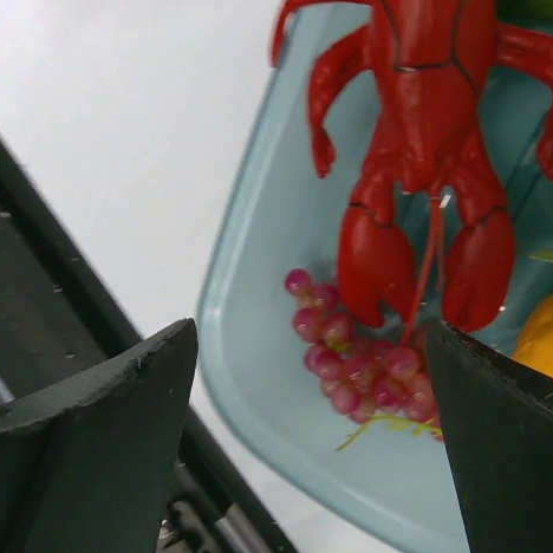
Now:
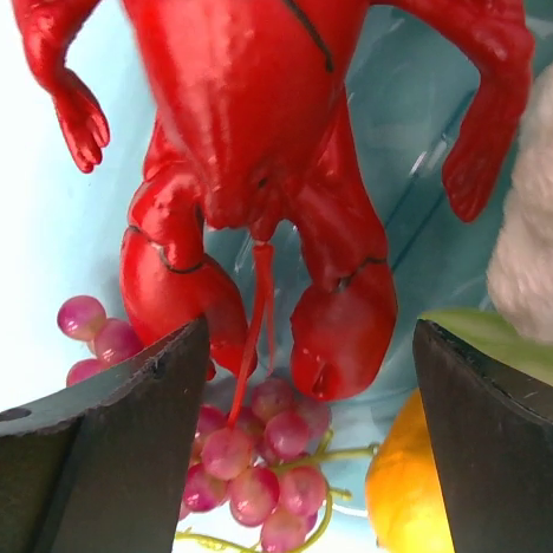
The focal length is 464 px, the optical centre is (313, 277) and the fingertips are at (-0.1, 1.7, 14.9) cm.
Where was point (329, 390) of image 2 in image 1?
[470, 317]
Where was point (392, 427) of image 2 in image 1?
[524, 329]
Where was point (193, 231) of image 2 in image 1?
[390, 201]
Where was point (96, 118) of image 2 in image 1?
[333, 146]
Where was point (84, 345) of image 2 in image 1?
[300, 300]
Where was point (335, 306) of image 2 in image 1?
[478, 235]
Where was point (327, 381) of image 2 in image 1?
[470, 308]
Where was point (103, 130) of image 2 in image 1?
[333, 152]
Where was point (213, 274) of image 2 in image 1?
[397, 233]
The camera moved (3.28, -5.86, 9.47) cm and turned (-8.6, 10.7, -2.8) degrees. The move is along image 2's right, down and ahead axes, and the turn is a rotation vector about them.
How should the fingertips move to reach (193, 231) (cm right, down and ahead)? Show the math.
Same point in image 1: (390, 201)
Lens distortion: small
Corrected for the turn = (390, 201) rotated by (8.6, -10.7, 2.8) degrees = (309, 130)
Shift in x = 309 - 193 = 116 px
Pixels from centre = 309 - 313 = -4 px
Depth = (focal length × move right - pixels from centre × move ahead) / shift = (464 × 3.28 - (-4) × 9.47) / 116 = (1521.92 - (-37.88)) / 116 = 1559.8 / 116 = 13.4 cm
Right of the camera = (x - centre x) × depth / focal length = (193 - 313) × 13.4 / 464 = -3.5 cm
Down from the camera = (y - centre y) × depth / focal length = (231 - 277) × 13.4 / 464 = -1.3 cm
From the fingertips = (right, down, depth) - fingertips = (-3.5, -1.3, 13.4) - (-0.1, 1.7, 14.9) = (-3.4, -3.0, -1.5) cm
Is that point where the fingertips would close? no
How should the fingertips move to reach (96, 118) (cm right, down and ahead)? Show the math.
Same point in image 1: (333, 146)
Lens distortion: small
Corrected for the turn = (333, 146) rotated by (8.6, -10.7, 2.8) degrees = (253, 64)
Shift in x = 253 - 96 = 157 px
Pixels from centre = 253 - 313 = -60 px
Depth = (focal length × move right - pixels from centre × move ahead) / shift = (464 × 3.28 - (-60) × 9.47) / 157 = (1521.92 - (-568.2)) / 157 = 2090.12 / 157 = 13.3 cm
Right of the camera = (x - centre x) × depth / focal length = (96 - 313) × 13.3 / 464 = -6.2 cm
Down from the camera = (y - centre y) × depth / focal length = (118 - 277) × 13.3 / 464 = -4.6 cm
From the fingertips = (right, down, depth) - fingertips = (-6.2, -4.6, 13.3) - (-0.1, 1.7, 14.9) = (-6.1, -6.3, -1.6) cm
Is that point where the fingertips would close? no
